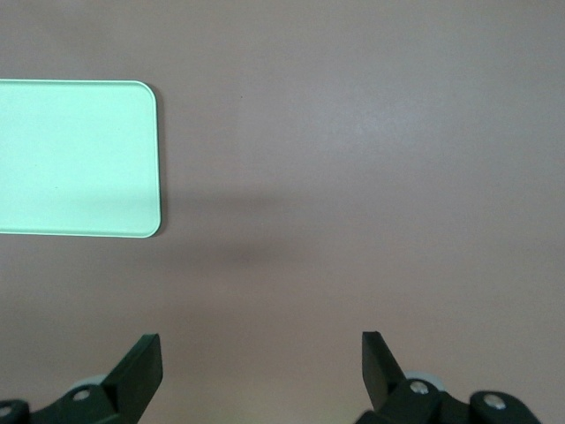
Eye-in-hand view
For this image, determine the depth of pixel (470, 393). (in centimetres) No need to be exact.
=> 63 cm, roughly.
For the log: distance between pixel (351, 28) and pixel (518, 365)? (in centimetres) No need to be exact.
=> Best guess: 66 cm.
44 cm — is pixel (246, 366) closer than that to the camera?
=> no
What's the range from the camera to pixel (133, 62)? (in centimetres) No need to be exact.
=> Pixel (133, 62) sits about 57 cm away.
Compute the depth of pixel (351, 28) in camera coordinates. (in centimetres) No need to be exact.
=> I'd say 54 cm.
